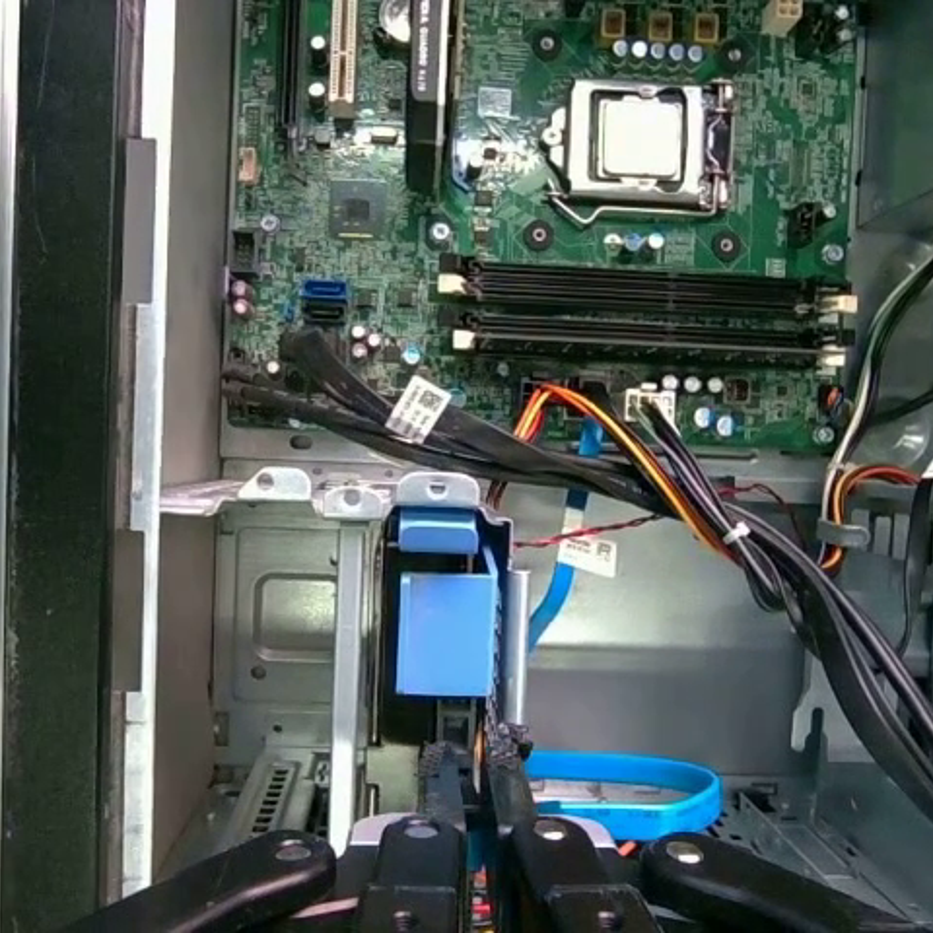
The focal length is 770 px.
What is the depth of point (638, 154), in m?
0.30
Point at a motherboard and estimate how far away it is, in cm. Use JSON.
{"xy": [508, 195], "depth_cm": 30.1}
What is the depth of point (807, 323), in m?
0.30
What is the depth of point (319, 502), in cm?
16.3
